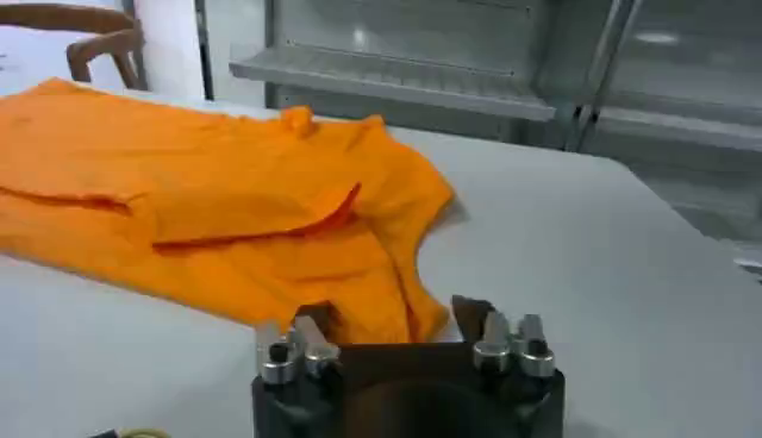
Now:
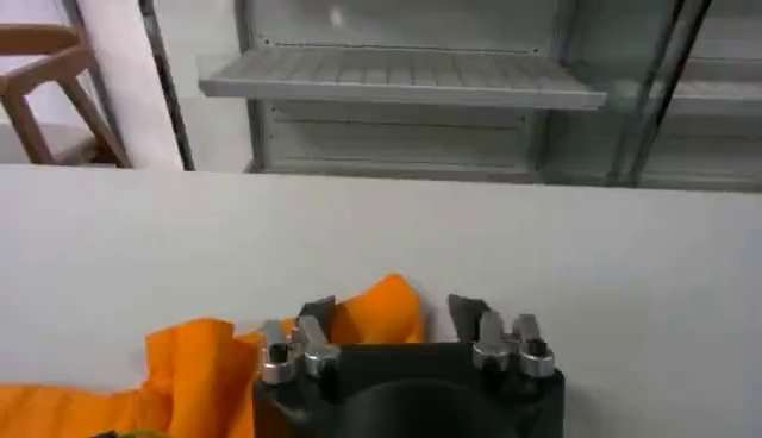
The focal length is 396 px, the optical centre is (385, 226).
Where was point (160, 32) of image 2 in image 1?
[207, 21]
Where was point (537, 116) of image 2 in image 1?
[510, 126]
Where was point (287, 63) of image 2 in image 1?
[303, 59]
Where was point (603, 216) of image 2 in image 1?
[480, 149]
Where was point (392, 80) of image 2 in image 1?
[386, 80]
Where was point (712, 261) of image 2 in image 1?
[530, 172]
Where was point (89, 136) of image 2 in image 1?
hidden
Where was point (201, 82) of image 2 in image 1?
[231, 64]
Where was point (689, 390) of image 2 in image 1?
[474, 202]
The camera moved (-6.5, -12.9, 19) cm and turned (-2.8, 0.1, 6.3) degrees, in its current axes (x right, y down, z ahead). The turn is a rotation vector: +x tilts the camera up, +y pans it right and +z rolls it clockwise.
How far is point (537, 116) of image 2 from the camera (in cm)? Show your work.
In image 1: (510, 126)
Lens distortion: small
Without the rotation = (510, 126) rotated by (2.8, -0.1, -6.3) degrees = (498, 92)
Shift in x = 498 − 537 = -39 px
Pixels from centre = 498 − 385 = 113 px
Depth = (focal length × move right − pixels from centre × move ahead) / shift = (396 × (-6.5) − 113 × 19) / (-39) = (-2574 − 2147) / (-39) = -4721 / (-39) = 121.1 cm
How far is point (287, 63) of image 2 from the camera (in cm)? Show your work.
In image 1: (303, 59)
Lens distortion: small
Without the rotation = (303, 59) rotated by (2.8, -0.1, -6.3) degrees = (281, 46)
Shift in y = 46 − 63 = -17 px
Pixels from centre = 46 − 226 = -180 px
Depth = (focal length × move down − pixels from centre × move ahead) / shift = (396 × (-12.9) − (-180) × 19) / (-17) = (-5108.4 − (-3420)) / (-17) = -1688.4 / (-17) = 99.3 cm
